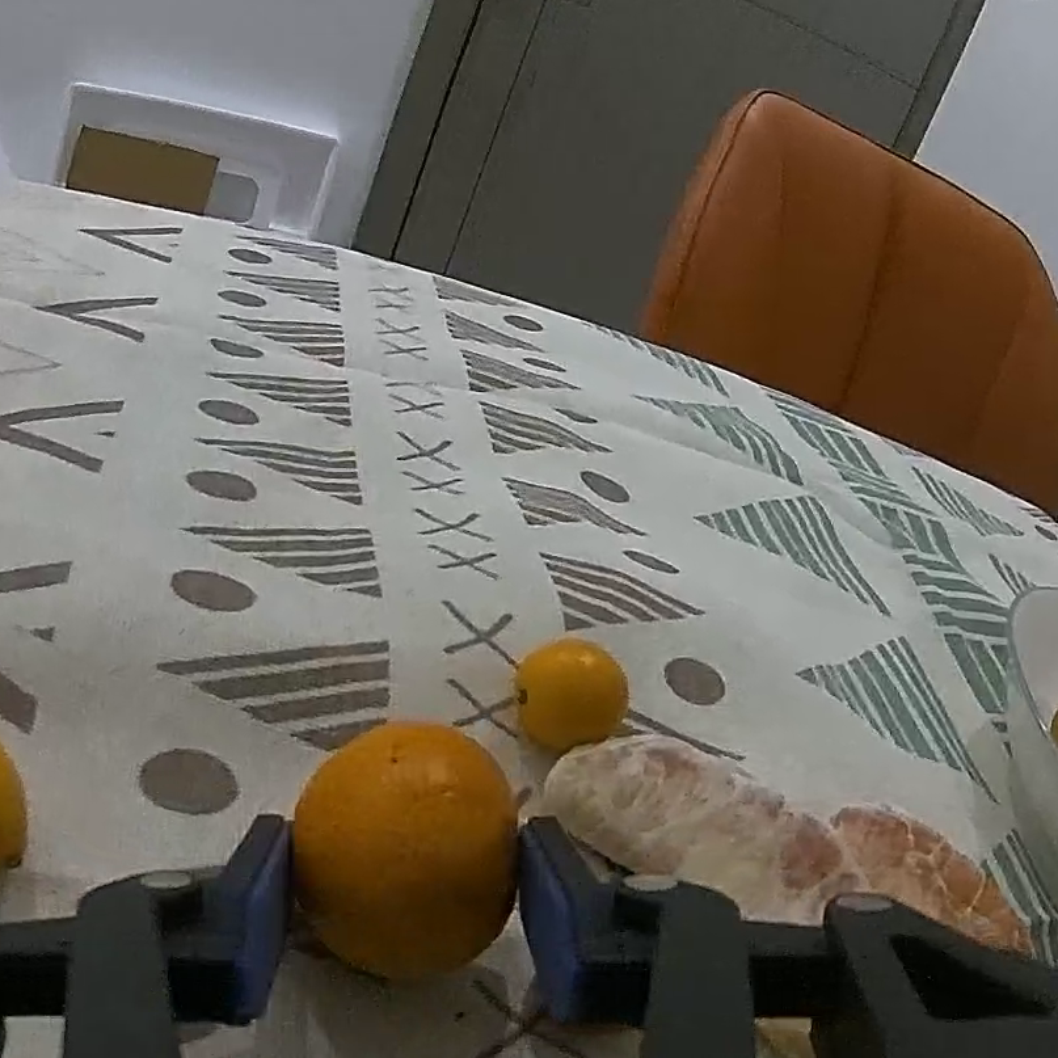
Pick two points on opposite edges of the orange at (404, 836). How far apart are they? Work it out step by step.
True span ~ 3.9 cm
Edge pixels: (404, 723), (404, 979)
Apparent span = 979 - 723 = 256 px
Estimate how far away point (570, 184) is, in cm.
153.1
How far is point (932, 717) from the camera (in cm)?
27.5
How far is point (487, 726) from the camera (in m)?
0.213
